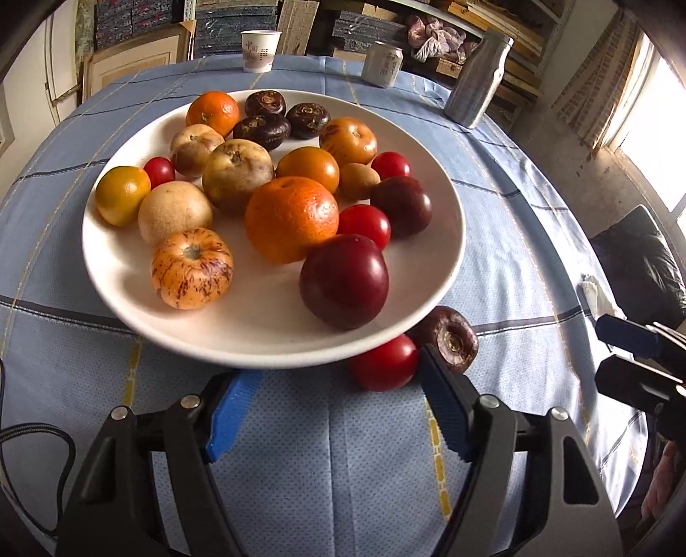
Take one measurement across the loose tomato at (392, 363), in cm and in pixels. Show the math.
Physical size ≈ 3.1 cm
Endpoints: (356, 382), (417, 352)
Size in pixels = √((417 − 356)² + (382 − 352)²) = 68 px
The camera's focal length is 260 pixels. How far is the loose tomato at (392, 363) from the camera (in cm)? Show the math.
Depth = focal length × physical size ÷ size in pixels = 260 × 3.1 ÷ 68 = 11.9 cm
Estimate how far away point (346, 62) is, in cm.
43.1
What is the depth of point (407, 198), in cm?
14.6
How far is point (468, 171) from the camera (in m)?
0.28
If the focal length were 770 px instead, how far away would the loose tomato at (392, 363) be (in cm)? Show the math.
Depth = focal length × physical size ÷ size in pixels = 770 × 3.1 ÷ 68 = 35.1 cm
